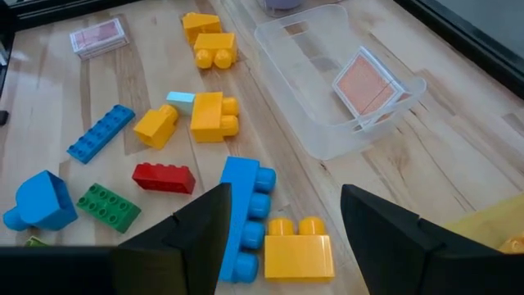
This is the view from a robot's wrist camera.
Operator: Were the wrist camera rolled upside down about its lens axis, would the yellow brick near (155,127) show up to the left or right of the large blue brick near (44,211)?
Robot: left
Operator: If you slide a card upward over the picture from the bottom, which of the long blue plastic brick near (83,151) or the large blue brick near (44,211) disappears sooner?
Robot: the large blue brick
Operator: Reading this image like a line of English text, which would you reach first, the large blue brick near (44,211) or the yellow brick near (155,127)?
Robot: the large blue brick
Operator: Was the camera aimed too far left to have the long blue plastic brick near (83,151) centred?
Robot: no
